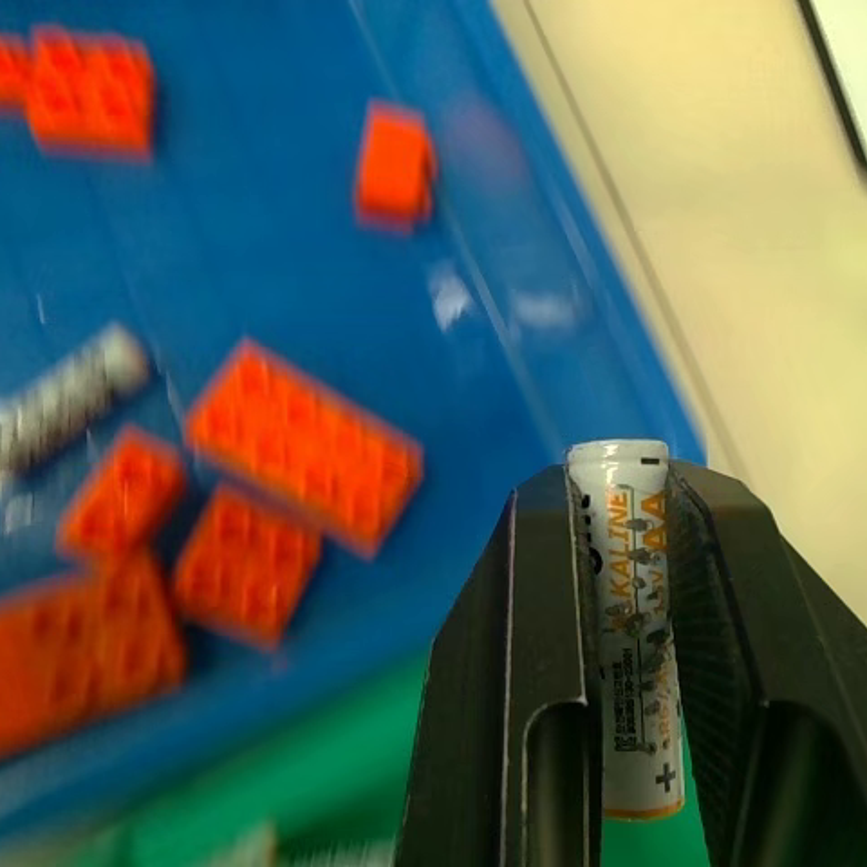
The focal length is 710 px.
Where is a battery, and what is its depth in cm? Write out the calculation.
Position in the image: (627, 633)
Endpoints: (617, 442), (636, 819)
Apparent size = √((636 − 617)² + (819 − 442)²) = 377 px
True size ≈ 4.7 cm
Depth = focal length × true size ÷ apparent size = 710 × 4.7 ÷ 377 = 8.9 cm
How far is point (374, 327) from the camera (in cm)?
22.5
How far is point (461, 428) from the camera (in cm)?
22.3
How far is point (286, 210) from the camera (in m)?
0.229
